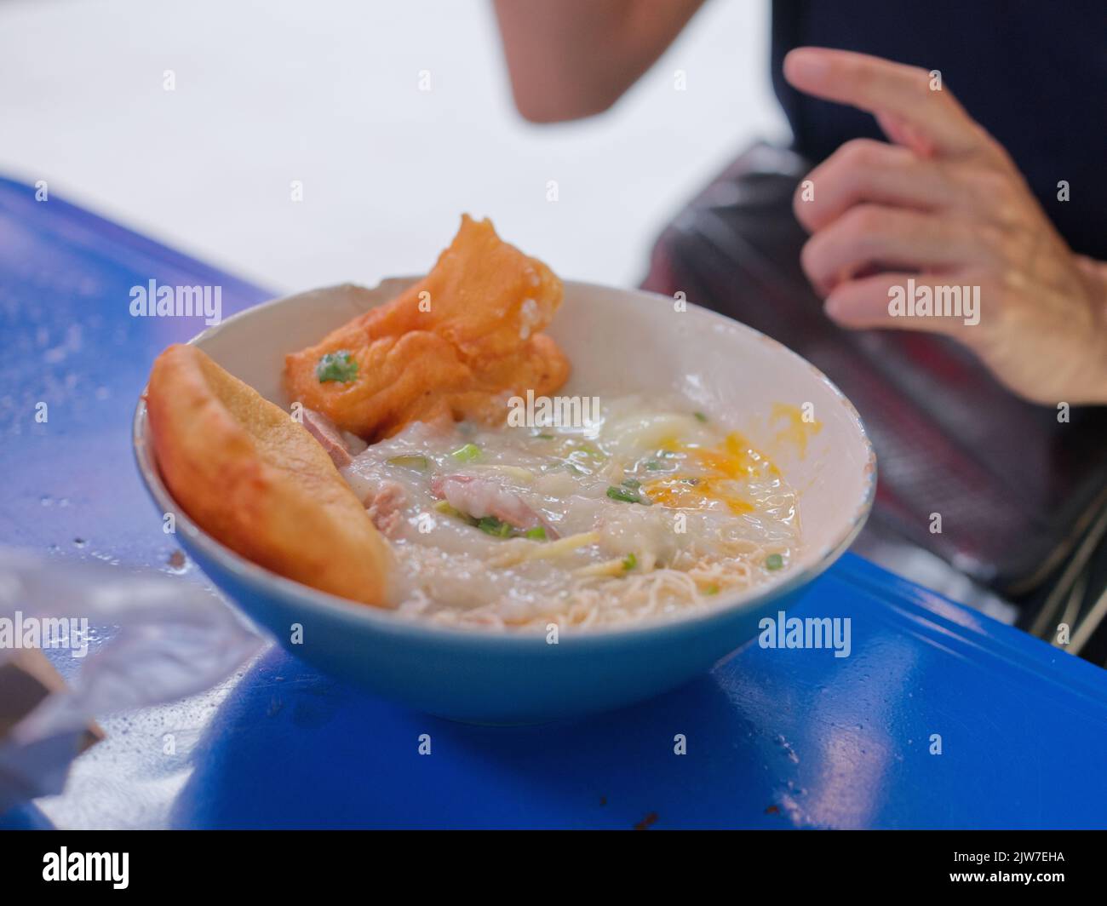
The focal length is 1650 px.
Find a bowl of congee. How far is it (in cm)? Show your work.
Location: (499, 483)
Opposite edges: (140, 455), (870, 505)
Span in the image = sqrt((870 - 140)^2 + (505 - 455)^2) = 732 px
True span: about 17.9 cm
Depth = focal length * true span / span in the image = 1650 * 17.9 / 732 = 40.3 cm
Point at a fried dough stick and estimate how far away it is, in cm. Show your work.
Location: (442, 343)
Opposite edges: (306, 405), (561, 288)
Span in the image = sqrt((561 - 306)^2 + (405 - 288)^2) = 281 px
True span: about 7.8 cm
Depth = focal length * true span / span in the image = 1650 * 7.8 / 281 = 45.8 cm
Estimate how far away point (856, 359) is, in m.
0.62
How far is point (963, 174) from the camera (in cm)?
54.3
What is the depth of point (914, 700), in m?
0.40
